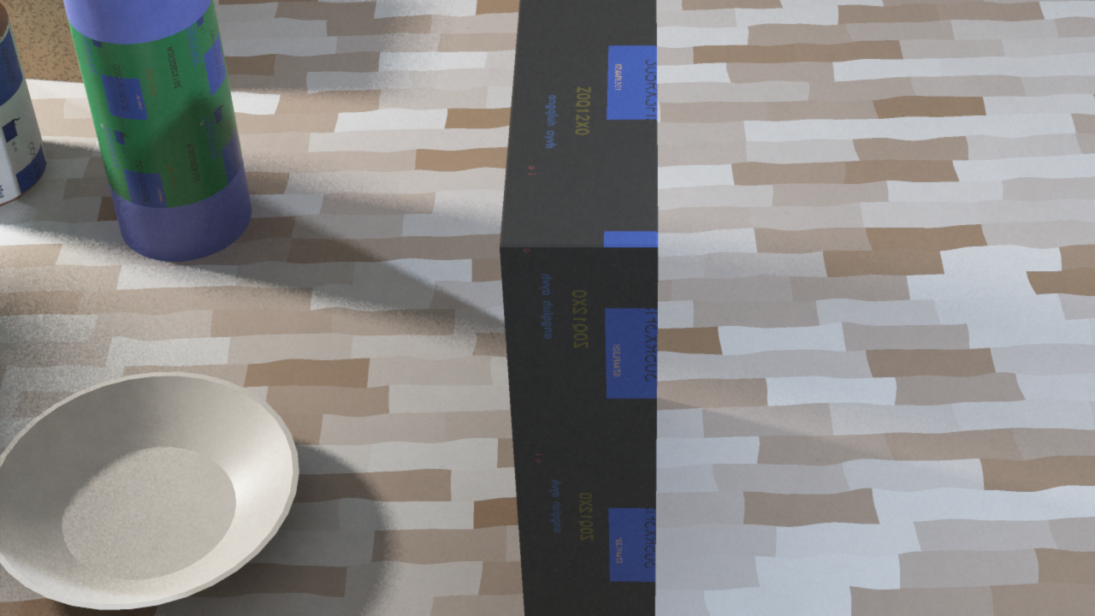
the point at (654, 95) ↔ the plate at (144, 490) distance (cm): 37.2
greater camera distance (the plate at (144, 490), the point at (527, 393)): plate at (144, 490)
closer to camera (the point at (77, 91) vs the point at (654, 95)): point at (654, 95)
depth of the point at (816, 22) (cm): 123.4
lens-to-point at (427, 358) distance (cm): 102.7
